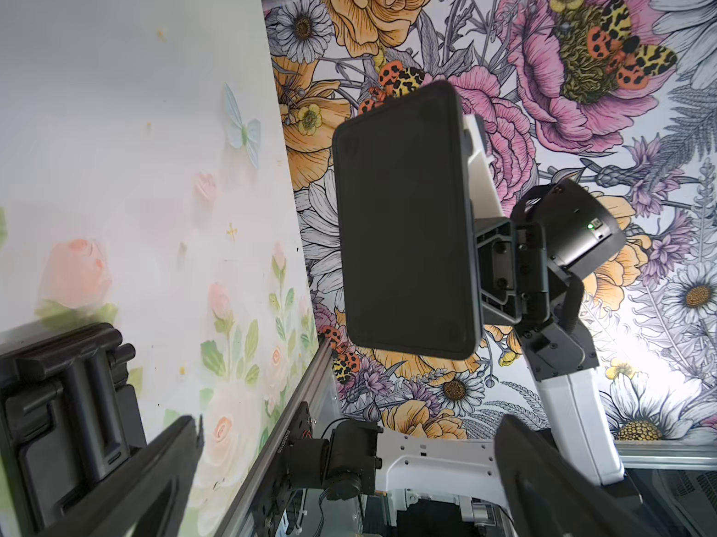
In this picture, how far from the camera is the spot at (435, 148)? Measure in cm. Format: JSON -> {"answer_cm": 13.5}
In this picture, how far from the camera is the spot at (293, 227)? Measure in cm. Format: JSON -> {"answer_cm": 62.1}
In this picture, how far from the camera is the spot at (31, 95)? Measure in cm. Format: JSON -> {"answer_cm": 19.8}
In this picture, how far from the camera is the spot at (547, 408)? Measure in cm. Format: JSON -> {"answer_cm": 33.2}
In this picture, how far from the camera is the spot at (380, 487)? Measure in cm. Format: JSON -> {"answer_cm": 44.3}
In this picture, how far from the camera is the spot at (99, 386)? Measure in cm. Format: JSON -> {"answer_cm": 20.3}
